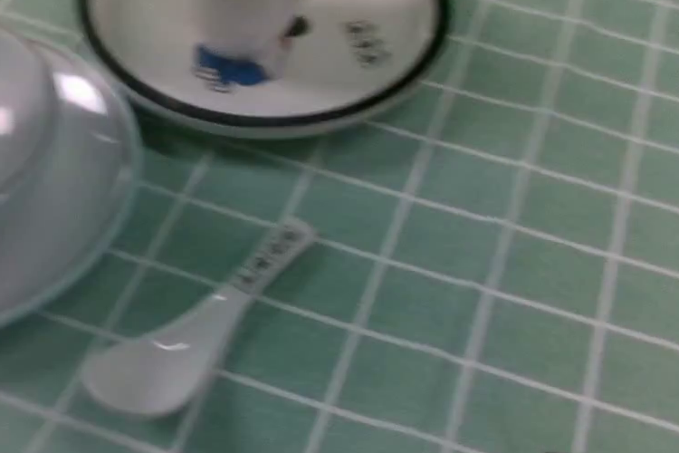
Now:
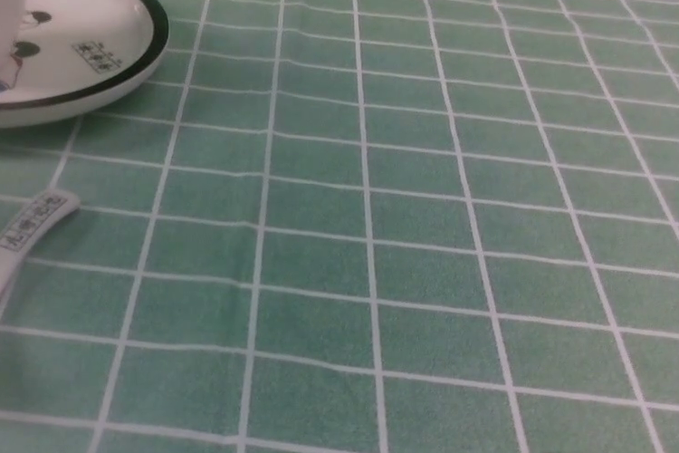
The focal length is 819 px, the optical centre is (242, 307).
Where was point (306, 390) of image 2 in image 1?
out of view
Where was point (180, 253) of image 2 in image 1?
[401, 312]
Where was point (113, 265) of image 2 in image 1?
[334, 315]
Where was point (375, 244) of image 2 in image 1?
[606, 329]
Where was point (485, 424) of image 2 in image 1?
out of view
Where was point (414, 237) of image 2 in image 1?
[657, 334]
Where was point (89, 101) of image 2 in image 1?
[340, 119]
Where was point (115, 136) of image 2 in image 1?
[359, 150]
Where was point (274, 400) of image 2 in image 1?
out of view
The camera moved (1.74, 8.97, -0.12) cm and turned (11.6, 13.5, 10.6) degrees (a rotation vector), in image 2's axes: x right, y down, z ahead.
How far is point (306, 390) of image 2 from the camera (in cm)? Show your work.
In image 1: out of view, so can't triangulate
Depth ≈ 29.5 cm
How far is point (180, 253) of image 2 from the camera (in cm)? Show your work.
In image 1: (401, 312)
Lens distortion: small
With the camera's turn undone = (401, 312) rotated by (-11.6, -13.5, -10.6) degrees = (221, 467)
Shift in y = 467 - 253 = 214 px
Pixels from centre = 467 - 307 = 160 px
Depth = (focal length * move down - pixels from centre * move ahead) / shift = (819 * 8.97 - 160 * (-0.12)) / 214 = (7346.43 - (-19.2)) / 214 = 7365.63 / 214 = 34.4 cm
